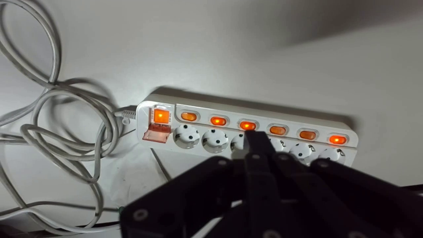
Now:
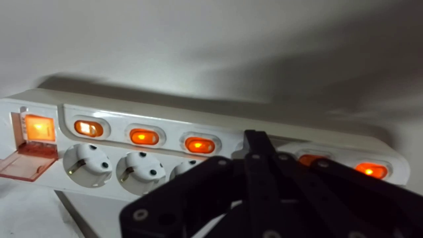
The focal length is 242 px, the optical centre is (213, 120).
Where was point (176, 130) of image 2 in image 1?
[235, 117]
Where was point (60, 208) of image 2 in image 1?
[156, 164]
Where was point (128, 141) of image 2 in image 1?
[209, 123]
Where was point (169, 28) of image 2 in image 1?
[231, 62]
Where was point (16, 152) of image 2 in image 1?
[148, 129]
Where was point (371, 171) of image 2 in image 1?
[337, 139]
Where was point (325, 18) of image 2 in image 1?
[316, 58]
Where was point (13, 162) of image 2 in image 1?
[149, 134]
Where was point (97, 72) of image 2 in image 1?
[188, 85]
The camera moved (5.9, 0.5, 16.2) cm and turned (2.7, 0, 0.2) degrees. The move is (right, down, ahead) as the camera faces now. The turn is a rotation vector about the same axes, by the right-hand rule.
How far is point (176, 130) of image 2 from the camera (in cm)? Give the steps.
Same point in image 1: (235, 117)
Lens distortion: small
Without the rotation = (235, 117) rotated by (-2.7, 0, -0.2) degrees = (235, 128)
Parallax in x = 235 - 176 = 59 px
Pixels from centre = 235 - 213 = 22 px
Depth = (focal length × move right - pixels from centre × move ahead) / parallax = (242 × 5.9 - 22 × 16.2) / 59 = (1427.8 - 356.4) / 59 = 1071.4 / 59 = 18.2 cm
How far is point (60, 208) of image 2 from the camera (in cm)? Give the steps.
Same point in image 1: (156, 164)
Lens distortion: small
Without the rotation = (156, 164) rotated by (-2.7, 0, -0.2) degrees = (156, 176)
Parallax in x = 156 - 60 = 96 px
Pixels from centre = 156 - 213 = -57 px
Depth = (focal length × move right - pixels from centre × move ahead) / parallax = (242 × 5.9 - (-57) × 16.2) / 96 = (1427.8 - (-923.4)) / 96 = 2351.2 / 96 = 24.5 cm
